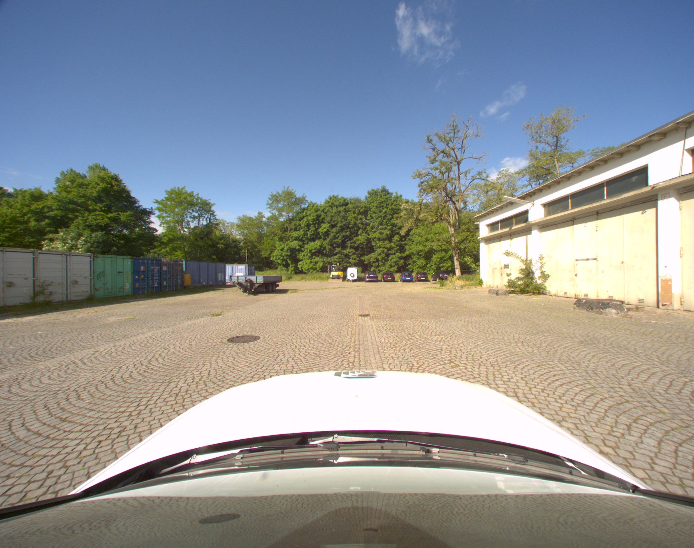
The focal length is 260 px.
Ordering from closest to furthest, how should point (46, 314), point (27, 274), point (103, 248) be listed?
1. point (46, 314)
2. point (27, 274)
3. point (103, 248)

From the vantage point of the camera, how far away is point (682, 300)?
7897 millimetres

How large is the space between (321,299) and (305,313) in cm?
548

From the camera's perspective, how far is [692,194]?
300 inches

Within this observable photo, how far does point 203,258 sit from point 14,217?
22.4m

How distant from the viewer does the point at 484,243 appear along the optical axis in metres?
20.0

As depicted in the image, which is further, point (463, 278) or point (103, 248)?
point (103, 248)

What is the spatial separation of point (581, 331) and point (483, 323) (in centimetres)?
204

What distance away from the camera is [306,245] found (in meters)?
52.4

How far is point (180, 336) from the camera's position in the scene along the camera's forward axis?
660 centimetres

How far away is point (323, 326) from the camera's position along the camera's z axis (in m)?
7.65

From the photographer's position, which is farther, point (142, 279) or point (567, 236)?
point (142, 279)

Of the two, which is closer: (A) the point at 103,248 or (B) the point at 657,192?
(B) the point at 657,192

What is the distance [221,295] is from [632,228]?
22.1 m

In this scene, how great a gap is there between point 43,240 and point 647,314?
52.0m

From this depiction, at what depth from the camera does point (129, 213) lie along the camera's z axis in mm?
31535

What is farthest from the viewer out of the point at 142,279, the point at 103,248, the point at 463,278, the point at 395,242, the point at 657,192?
the point at 395,242

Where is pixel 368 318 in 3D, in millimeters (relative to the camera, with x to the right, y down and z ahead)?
(588, 1636, 9257)

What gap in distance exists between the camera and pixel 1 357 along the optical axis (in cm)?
511

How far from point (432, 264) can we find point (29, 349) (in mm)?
45278

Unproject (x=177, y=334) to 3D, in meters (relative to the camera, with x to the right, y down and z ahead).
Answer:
(-4.64, 1.64, 6.94)

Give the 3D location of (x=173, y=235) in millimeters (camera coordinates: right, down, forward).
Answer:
(-31517, -6499, 45923)

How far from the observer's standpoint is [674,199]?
8.01 meters
